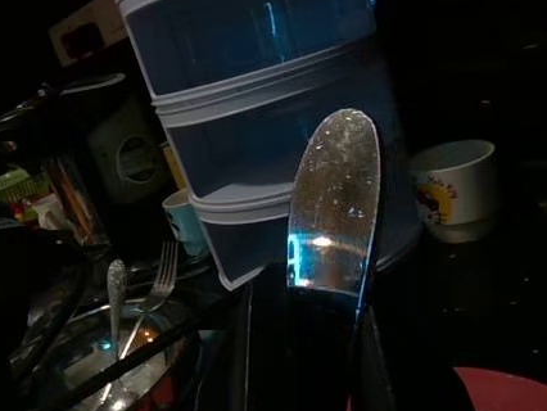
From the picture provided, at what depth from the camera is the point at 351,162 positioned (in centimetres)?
11.0

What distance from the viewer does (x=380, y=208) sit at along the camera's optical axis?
0.331ft

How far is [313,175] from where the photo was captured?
0.12 meters

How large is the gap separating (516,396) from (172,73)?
0.39 metres

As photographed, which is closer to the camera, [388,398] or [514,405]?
[388,398]

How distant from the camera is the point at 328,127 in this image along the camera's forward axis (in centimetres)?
12.2

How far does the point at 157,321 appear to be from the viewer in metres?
0.39

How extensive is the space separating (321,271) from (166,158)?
2.284ft

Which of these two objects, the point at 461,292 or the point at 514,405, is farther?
the point at 461,292

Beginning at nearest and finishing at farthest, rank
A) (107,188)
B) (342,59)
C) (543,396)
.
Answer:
(543,396)
(342,59)
(107,188)

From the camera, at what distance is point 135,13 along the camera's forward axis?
1.480 feet

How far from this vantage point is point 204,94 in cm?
41.7

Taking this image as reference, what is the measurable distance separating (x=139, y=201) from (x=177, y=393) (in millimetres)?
452

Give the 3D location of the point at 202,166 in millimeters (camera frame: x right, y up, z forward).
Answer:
(-71, 39, 516)

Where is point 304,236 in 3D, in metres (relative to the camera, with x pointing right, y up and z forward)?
(0.006, -0.006, 0.107)

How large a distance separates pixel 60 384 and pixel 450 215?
0.37m

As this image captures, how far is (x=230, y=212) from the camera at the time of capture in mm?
485

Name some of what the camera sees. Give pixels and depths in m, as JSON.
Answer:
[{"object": "stacked translucent plastic tubs", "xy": [260, 89], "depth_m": 0.400}]
